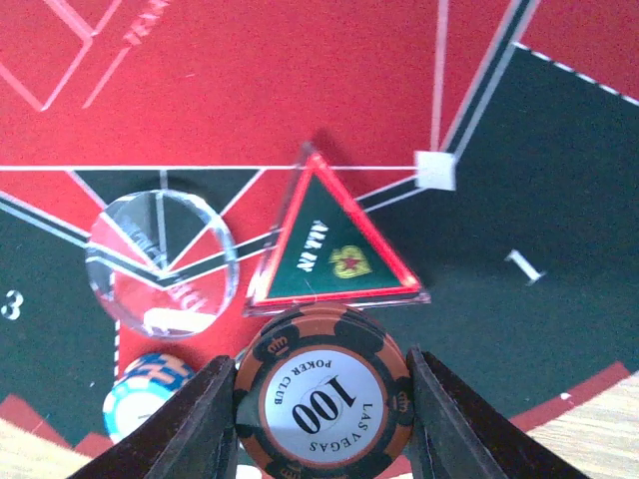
- What is the depth value of the point at <34, 237>? Report lengths in cm.
- 16.8 cm
- In this picture, how far from the camera is the point at <590, 88>? Report lengths in cm.
- 11.9 cm
- Is distance camera to the point at <32, 342> smaller than 9 cm?
- Nope
